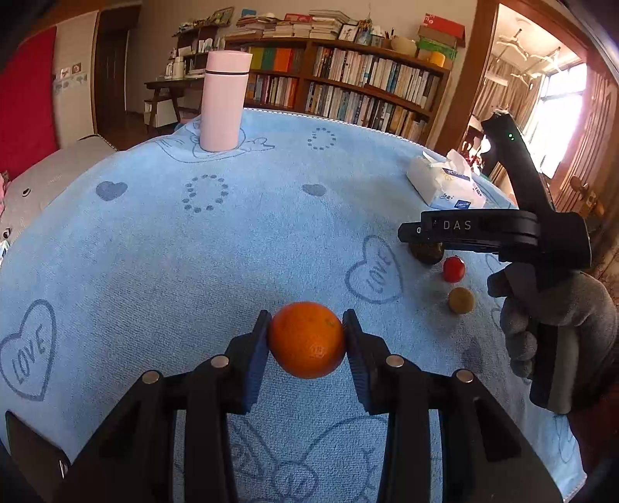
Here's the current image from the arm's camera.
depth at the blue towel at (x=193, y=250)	177 millimetres
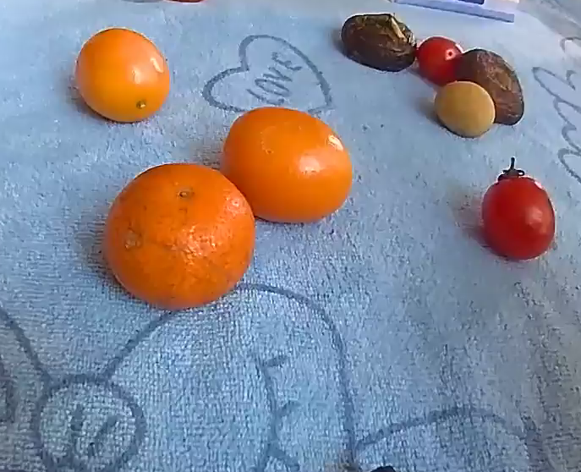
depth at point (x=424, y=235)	176 millimetres
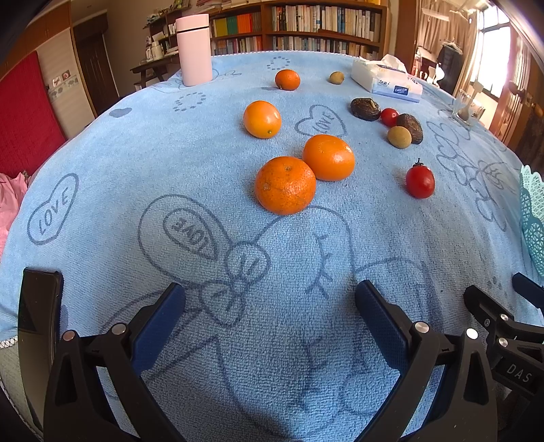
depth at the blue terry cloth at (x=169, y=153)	178 millimetres
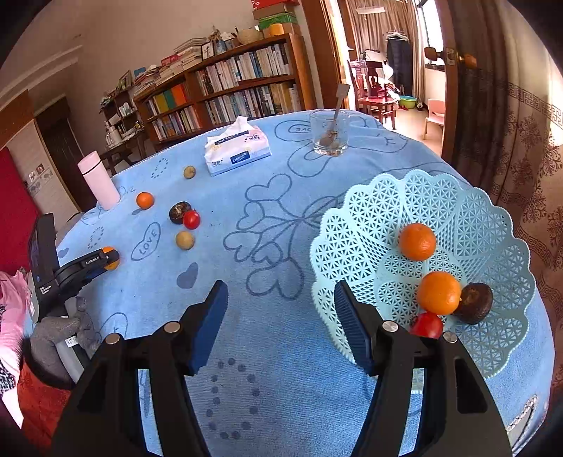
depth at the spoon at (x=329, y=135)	343 millimetres
